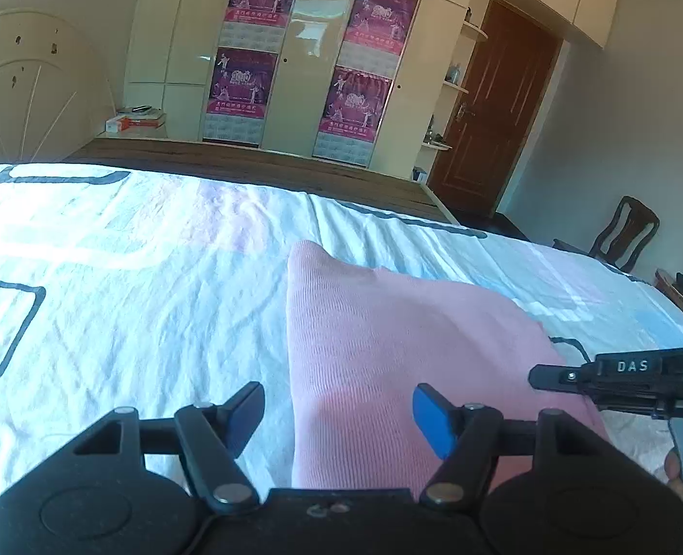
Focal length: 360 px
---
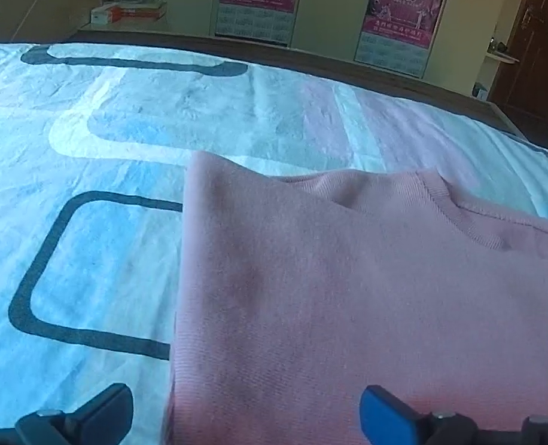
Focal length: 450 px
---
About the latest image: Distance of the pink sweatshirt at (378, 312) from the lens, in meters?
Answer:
approximately 0.21 meters
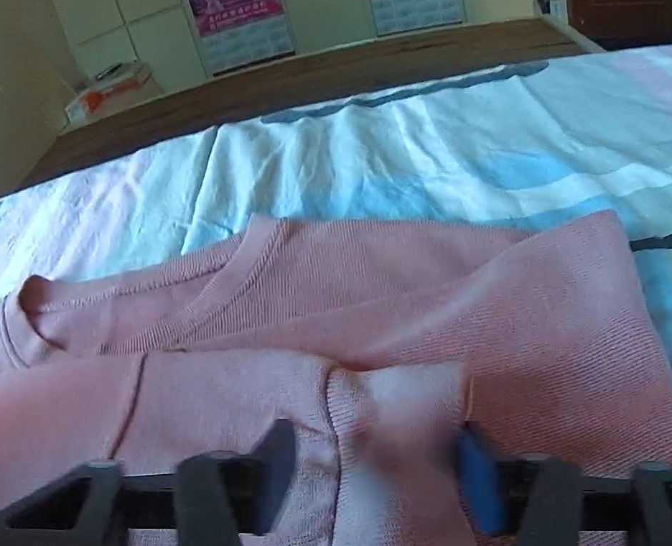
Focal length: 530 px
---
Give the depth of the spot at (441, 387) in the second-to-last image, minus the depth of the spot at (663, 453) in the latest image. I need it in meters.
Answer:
0.04 meters
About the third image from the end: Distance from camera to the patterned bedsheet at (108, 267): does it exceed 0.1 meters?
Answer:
yes
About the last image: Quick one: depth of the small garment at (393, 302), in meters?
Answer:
approximately 0.23 meters
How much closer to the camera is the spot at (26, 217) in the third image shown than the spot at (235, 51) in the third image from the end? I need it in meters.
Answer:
1.43 meters
